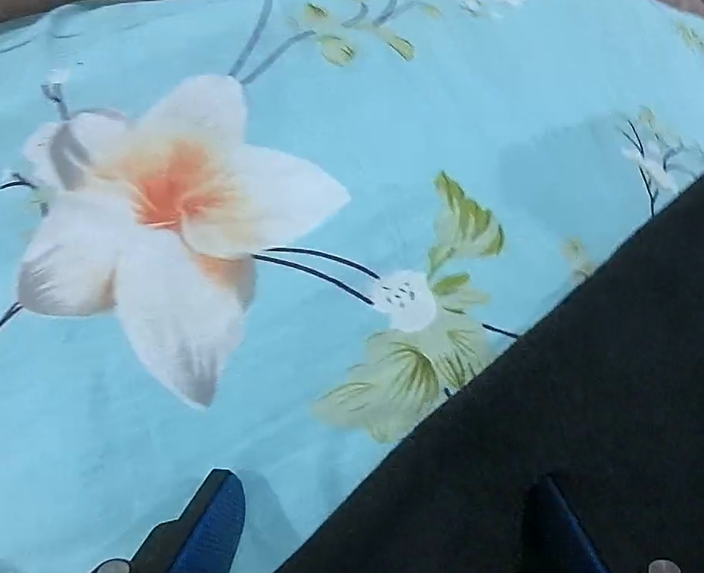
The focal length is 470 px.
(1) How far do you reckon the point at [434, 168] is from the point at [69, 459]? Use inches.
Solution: roughly 6.1 in
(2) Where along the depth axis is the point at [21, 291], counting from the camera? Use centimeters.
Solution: 12.7 cm or so.
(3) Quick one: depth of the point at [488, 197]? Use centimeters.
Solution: 16.5 cm.
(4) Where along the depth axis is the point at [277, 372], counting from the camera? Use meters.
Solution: 0.130 m.
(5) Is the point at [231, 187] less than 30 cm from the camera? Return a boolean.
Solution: true
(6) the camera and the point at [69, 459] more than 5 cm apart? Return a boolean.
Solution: true
